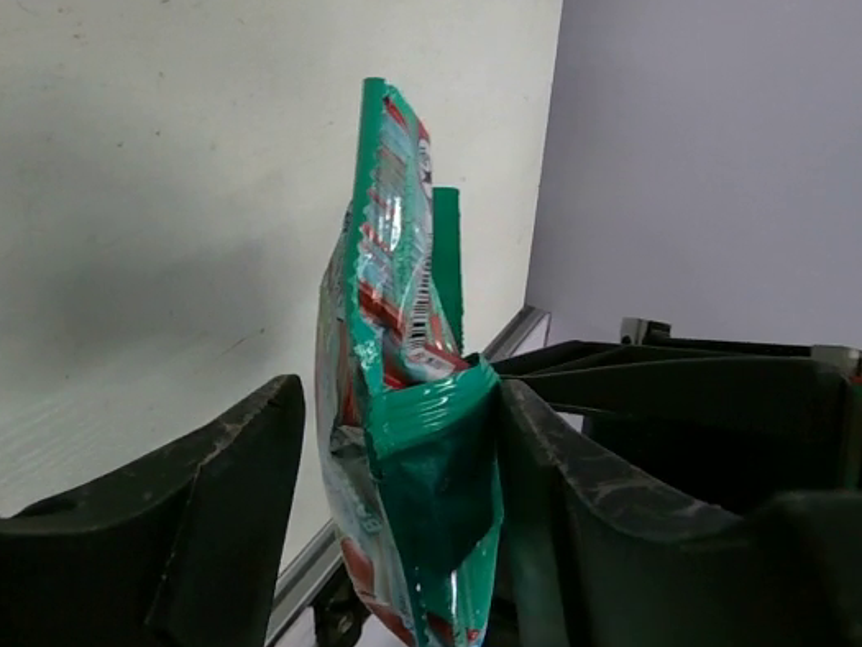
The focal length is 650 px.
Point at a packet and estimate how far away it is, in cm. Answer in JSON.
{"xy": [401, 403], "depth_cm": 11.8}
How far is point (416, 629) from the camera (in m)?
0.122
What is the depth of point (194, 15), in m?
0.198
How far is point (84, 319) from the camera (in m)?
0.196
